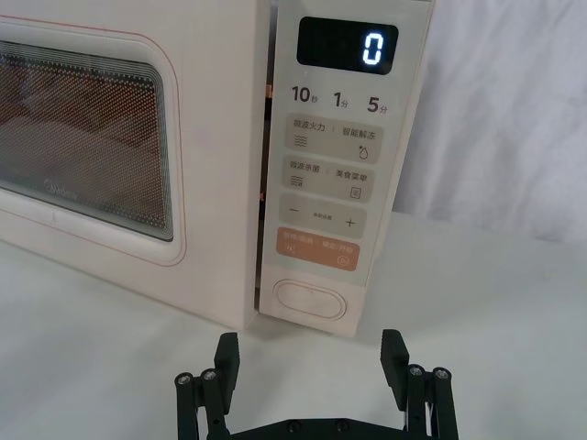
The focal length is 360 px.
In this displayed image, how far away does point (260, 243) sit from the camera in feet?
0.889

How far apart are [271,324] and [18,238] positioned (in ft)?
0.850

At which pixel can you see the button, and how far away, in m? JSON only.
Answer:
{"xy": [310, 301], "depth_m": 0.275}

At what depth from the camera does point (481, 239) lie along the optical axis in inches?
18.82

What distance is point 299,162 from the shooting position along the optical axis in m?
0.228

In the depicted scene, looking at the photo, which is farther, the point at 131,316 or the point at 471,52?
the point at 471,52

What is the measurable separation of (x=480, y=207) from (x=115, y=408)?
0.550m

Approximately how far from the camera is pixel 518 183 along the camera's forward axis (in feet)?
1.761

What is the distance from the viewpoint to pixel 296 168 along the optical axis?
9.06 inches

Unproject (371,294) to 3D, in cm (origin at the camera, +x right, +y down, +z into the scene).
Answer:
(7.8, 7.2, 35.6)

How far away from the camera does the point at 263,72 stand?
0.201m

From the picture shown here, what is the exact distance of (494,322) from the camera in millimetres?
338

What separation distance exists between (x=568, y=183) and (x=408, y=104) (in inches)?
18.22

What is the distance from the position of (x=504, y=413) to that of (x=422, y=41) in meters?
0.255

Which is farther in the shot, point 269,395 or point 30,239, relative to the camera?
point 30,239

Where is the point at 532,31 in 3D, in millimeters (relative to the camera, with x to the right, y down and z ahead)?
(304, -242, 453)

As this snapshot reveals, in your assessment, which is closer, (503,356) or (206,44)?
(206,44)

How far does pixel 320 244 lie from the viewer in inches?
9.82
